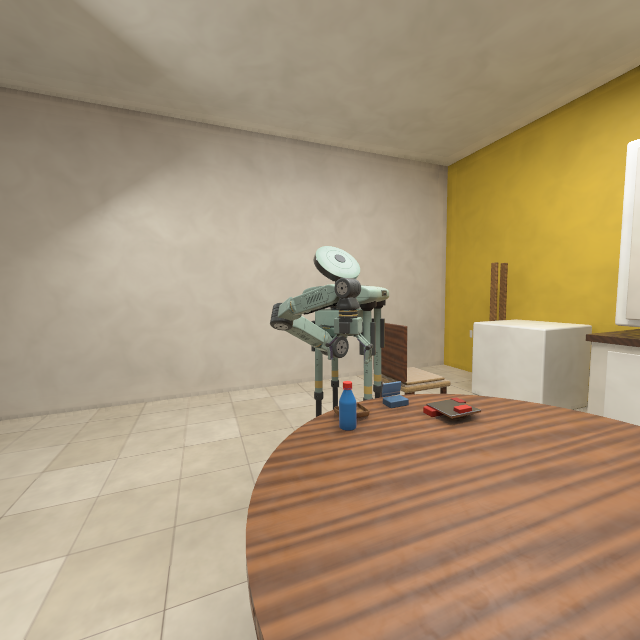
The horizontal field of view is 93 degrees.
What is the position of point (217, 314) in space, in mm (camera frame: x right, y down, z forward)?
(-1246, -67, 3669)

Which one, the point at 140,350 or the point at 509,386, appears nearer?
the point at 509,386

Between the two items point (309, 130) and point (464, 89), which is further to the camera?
point (309, 130)

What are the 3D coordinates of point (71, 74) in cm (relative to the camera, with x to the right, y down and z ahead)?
(-220.6, -218.0, 267.9)

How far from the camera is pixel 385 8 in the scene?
6.902 feet

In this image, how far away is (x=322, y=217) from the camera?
13.341 ft

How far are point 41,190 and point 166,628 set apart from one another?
3758 mm

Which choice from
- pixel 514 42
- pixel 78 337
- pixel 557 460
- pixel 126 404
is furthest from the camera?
pixel 126 404

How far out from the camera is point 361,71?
2698 millimetres

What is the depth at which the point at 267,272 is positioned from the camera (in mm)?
3852

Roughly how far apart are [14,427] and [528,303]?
561.1 cm

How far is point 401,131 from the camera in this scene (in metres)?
3.712

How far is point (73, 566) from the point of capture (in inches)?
53.46

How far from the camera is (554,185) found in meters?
3.355

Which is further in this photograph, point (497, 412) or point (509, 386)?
point (509, 386)

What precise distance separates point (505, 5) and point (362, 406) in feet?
9.546

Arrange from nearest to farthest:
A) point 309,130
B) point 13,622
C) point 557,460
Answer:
point 557,460 < point 13,622 < point 309,130

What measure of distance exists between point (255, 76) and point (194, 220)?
1.566 m

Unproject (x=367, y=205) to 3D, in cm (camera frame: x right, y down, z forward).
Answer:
(67.7, -163.1, 429.9)

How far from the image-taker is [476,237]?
4328 mm

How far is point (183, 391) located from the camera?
359.4 centimetres

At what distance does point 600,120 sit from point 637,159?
4.988ft

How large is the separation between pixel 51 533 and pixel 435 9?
3980 mm
